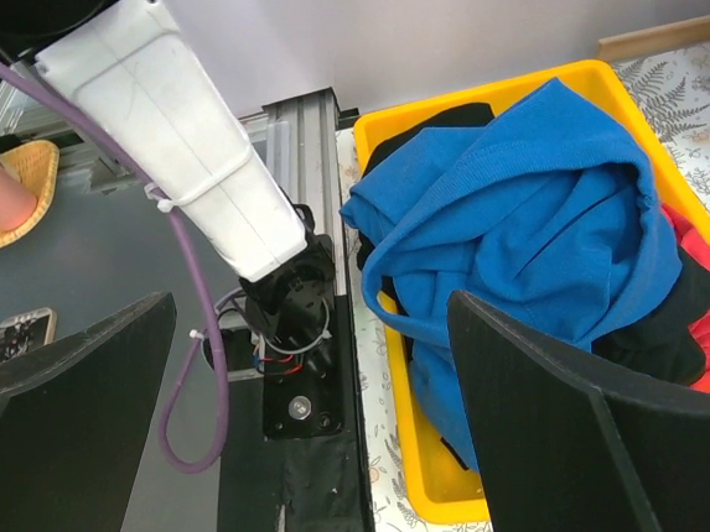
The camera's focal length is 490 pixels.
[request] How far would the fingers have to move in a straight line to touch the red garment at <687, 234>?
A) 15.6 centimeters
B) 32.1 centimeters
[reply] B
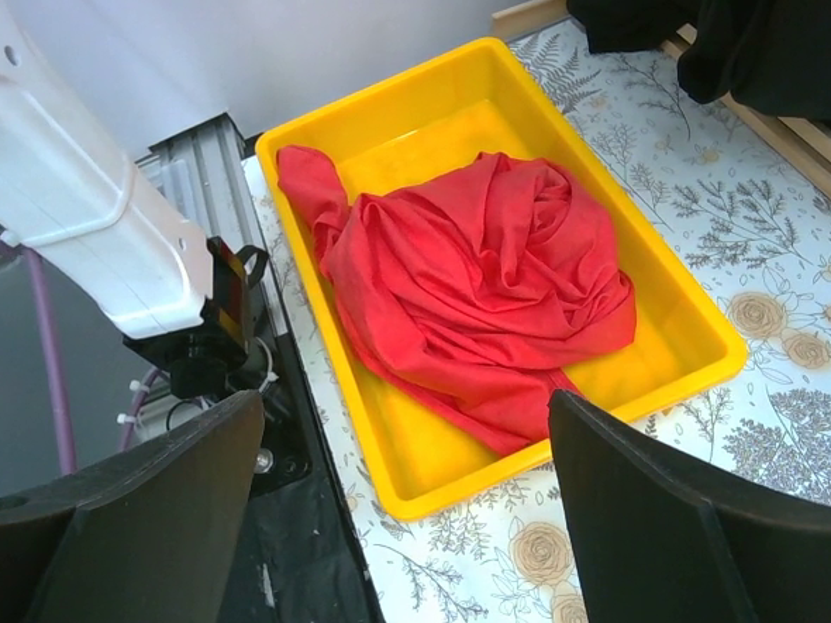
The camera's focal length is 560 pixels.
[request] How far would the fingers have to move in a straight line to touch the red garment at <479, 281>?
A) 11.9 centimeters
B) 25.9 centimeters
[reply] B
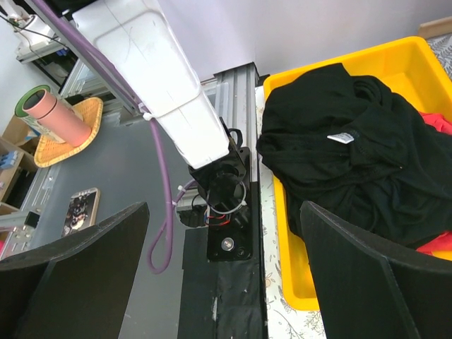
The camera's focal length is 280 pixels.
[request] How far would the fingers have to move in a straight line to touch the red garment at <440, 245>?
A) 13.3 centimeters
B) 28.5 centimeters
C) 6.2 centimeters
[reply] B
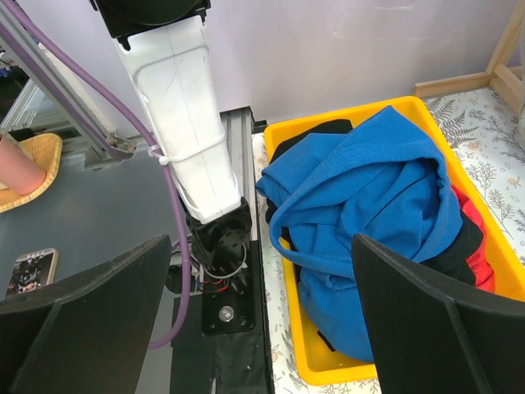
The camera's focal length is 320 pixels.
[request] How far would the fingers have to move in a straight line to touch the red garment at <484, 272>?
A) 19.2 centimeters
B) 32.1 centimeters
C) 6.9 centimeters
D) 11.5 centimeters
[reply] B
